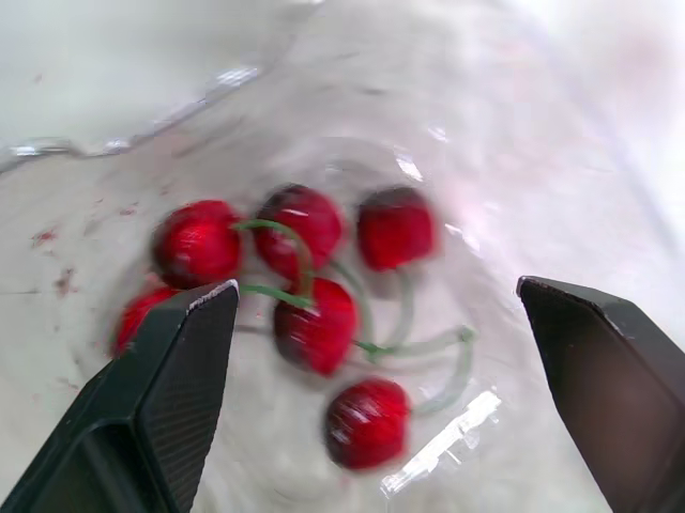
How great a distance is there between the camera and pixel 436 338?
0.153 metres

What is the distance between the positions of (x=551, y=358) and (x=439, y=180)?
0.292ft

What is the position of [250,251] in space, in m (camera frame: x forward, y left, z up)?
(0.144, 0.032, 0.001)

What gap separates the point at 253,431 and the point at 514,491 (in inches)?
3.85

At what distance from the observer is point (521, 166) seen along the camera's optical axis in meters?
0.163

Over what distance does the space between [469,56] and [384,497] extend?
0.550 feet

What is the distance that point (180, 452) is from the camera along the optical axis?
6.6 centimetres

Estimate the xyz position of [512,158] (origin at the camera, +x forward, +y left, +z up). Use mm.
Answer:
(163, -66, 38)

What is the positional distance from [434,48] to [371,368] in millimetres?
123

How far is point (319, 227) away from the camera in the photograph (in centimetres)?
13.7

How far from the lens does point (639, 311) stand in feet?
0.230

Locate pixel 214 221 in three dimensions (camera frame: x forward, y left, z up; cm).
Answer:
(13.0, 4.0, 1.0)

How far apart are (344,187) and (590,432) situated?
10.9 cm

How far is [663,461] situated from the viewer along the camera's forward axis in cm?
5.9

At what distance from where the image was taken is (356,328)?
0.151 m

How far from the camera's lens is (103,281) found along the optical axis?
0.138m

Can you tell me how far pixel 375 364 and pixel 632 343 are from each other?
0.315 feet

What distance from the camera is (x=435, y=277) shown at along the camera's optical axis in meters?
0.155
